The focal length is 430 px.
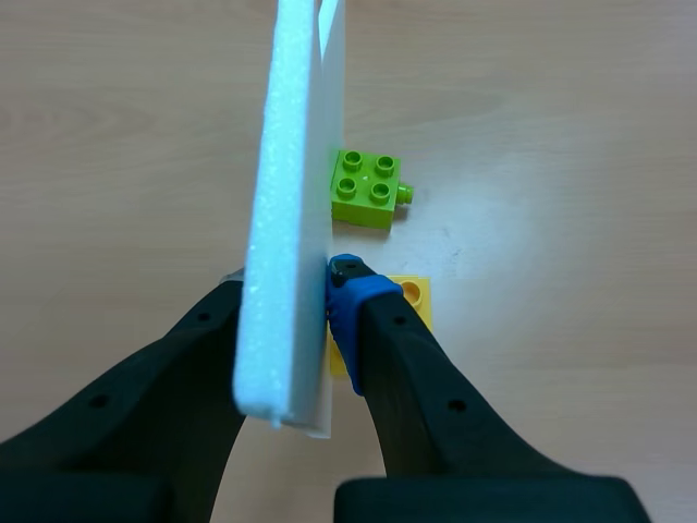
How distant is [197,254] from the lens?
0.223 metres

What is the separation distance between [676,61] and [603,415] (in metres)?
0.249

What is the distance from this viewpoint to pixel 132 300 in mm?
212

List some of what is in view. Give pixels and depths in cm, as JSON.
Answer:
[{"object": "yellow brick", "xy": [419, 294], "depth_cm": 17.4}, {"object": "green brick", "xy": [368, 187], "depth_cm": 21.2}, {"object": "white foam card", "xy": [292, 163], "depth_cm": 8.2}]

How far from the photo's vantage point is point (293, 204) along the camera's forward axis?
0.079 metres

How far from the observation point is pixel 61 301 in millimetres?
212

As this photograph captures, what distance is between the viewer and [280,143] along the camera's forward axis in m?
0.084

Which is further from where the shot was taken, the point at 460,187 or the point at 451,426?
the point at 460,187

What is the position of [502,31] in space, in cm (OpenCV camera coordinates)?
(10.3, -16.0, 29.6)

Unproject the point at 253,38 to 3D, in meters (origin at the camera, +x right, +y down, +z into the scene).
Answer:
(-0.071, -0.153, 0.292)

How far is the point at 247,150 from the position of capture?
25.1cm

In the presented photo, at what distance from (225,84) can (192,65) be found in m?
0.030

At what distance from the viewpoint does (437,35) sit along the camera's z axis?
29.4 centimetres

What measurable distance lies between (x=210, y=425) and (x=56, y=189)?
0.716 ft

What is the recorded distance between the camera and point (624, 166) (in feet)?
0.811

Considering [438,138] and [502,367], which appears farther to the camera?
[438,138]

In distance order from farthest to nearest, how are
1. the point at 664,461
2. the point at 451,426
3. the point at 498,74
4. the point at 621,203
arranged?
the point at 498,74, the point at 621,203, the point at 664,461, the point at 451,426

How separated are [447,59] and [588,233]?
0.484 ft
